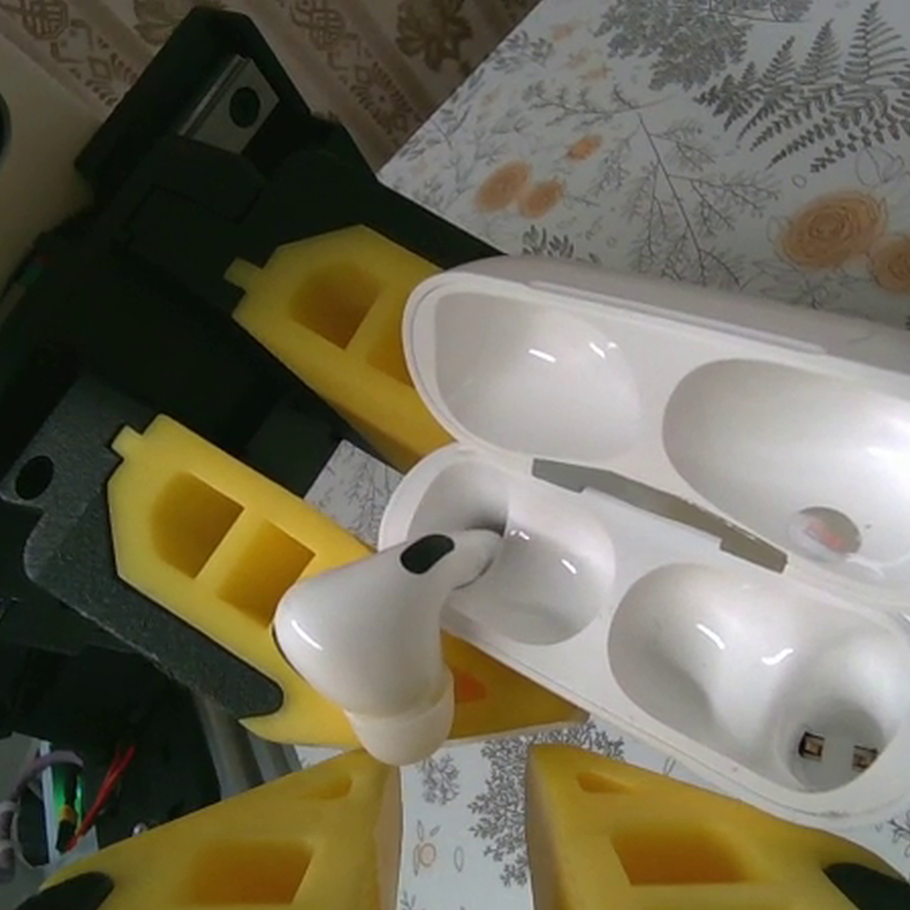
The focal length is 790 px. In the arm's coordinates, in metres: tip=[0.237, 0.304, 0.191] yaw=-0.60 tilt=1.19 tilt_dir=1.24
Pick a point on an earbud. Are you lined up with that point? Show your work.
Earbud: at (355, 627)
Where the gripper would land if it went straight down: (463, 781)
Gap right in the picture ≈ 0.005 m, after correcting for the viewing angle (in raw pixels, the point is left of the landing spot)
Gap up in the picture ≈ 0.007 m
Picture right, in the arm's axes = (cos(yaw), sin(yaw)) = (cos(-0.60), sin(-0.60)) = (0.825, -0.565)
Picture up, in the arm's axes = (-sin(yaw), cos(yaw)) = (0.565, 0.825)
Move = gap right × picture right + gap up × picture up = 0.005 × (0.825, -0.565) + 0.007 × (0.565, 0.825) = (0.008, 0.003) m
New position = tip + move = (0.237, 0.304) + (0.008, 0.003) = (0.245, 0.307) m
Distance to move = √(0.008² + 0.003²) = 0.009 m
Lined up (within 0.02 m)? 0.009 < 0.02, so yes
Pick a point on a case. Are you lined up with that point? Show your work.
Case: at (738, 491)
Where the gripper would land if it went straight down: (463, 781)
Gap right in the picture ≈ 0.042 m
Gap up in the picture ≈ 0.015 m
Picture right, in the arm's axes = (cos(yaw), sin(yaw)) = (cos(-0.60), sin(-0.60)) = (0.825, -0.565)
Picture up, in the arm's axes = (-sin(yaw), cos(yaw)) = (0.565, 0.825)
Move = gap right × picture right + gap up × picture up = 0.042 × (0.825, -0.565) + 0.015 × (0.565, 0.825) = (0.043, -0.011) m
New position = tip + move = (0.237, 0.304) + (0.043, -0.011) = (0.280, 0.293) m
Distance to move = √(0.043² + (-0.011)²) = 0.044 m
Lined up (within 0.02 m)? 0.044 ≥ 0.02, so no
